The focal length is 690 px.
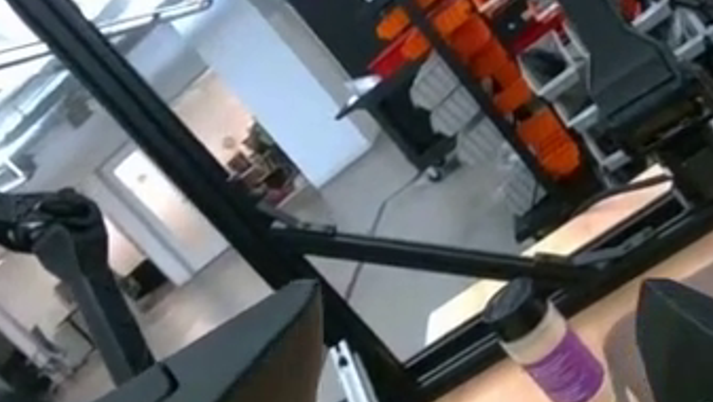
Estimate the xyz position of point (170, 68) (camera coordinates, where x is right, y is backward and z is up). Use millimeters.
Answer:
(-1369, -5181, 985)

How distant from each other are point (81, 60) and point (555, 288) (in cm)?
46.9

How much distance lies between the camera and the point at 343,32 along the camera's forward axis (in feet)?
16.032

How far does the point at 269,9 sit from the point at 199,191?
476.5 cm

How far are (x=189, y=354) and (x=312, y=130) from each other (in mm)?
5291

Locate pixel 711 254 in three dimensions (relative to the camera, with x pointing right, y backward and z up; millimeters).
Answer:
(294, -543, -45)

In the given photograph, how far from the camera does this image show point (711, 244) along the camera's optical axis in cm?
55.4

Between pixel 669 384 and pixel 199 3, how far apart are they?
5438 millimetres

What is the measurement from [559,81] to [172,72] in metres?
3.666

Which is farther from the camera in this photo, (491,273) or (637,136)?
(491,273)

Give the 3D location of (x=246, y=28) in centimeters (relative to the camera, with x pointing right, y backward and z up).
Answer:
(-81.7, -521.4, 130.3)

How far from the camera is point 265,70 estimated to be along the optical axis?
5.265 metres

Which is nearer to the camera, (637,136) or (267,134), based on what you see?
(637,136)

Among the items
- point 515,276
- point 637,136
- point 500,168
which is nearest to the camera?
point 637,136

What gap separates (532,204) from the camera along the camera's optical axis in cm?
286.5

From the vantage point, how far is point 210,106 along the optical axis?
5.231 metres

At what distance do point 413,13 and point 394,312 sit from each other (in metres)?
1.468

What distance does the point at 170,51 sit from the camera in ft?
16.923

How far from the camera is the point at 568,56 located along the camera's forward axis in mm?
2166

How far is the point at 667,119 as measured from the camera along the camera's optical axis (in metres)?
0.545

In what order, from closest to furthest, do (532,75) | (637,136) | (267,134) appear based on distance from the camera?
(637,136), (532,75), (267,134)

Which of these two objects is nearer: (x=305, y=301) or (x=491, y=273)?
(x=305, y=301)

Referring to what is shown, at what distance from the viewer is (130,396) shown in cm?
6.9
